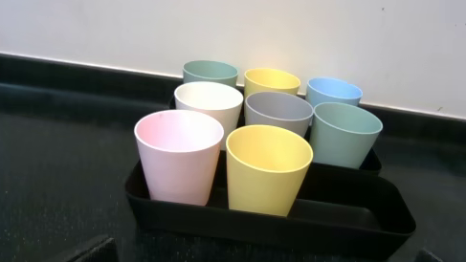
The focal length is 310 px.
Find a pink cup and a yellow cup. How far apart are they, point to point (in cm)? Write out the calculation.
Pink cup: pixel (180, 135), depth ≈ 31.2 cm
Yellow cup: pixel (269, 160), depth ≈ 32.4 cm
Gap in the image plane ≈ 9.4 cm
Depth gap = 32.4 − 31.2 = 1.2 cm
Straight-line distance = √(gap in the image plane² + depth gap²) = √(9.4² + 1.2²) = 9.5 cm
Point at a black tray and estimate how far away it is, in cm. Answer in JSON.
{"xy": [349, 218], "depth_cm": 34.6}
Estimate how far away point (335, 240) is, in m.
0.283
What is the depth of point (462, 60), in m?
0.467
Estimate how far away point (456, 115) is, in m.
0.518
